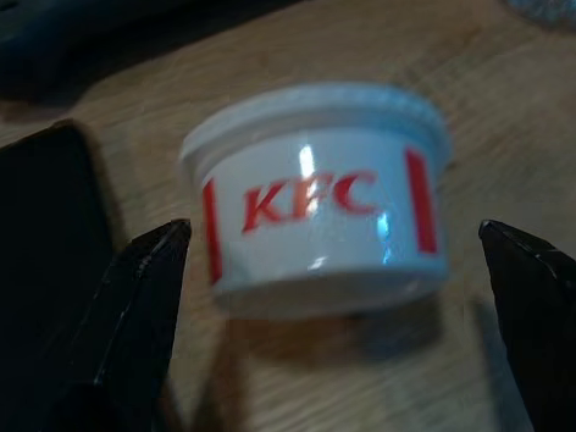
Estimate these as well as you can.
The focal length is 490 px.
Which way must the dark game controller at (32, 5) move to reach the KFC cup at (316, 176), left or right?
Answer: right
As seen in the frame, should the dark game controller at (32, 5) be carried up or down to reach the KFC cup at (316, 176)?
Answer: down
Is the KFC cup at (316, 176) too wide to fit in the gripper, which opens to 110 mm?
Answer: No.
Is the KFC cup at (316, 176) farther from or closer to the camera than the dark game controller at (32, 5)? State which.
Answer: closer
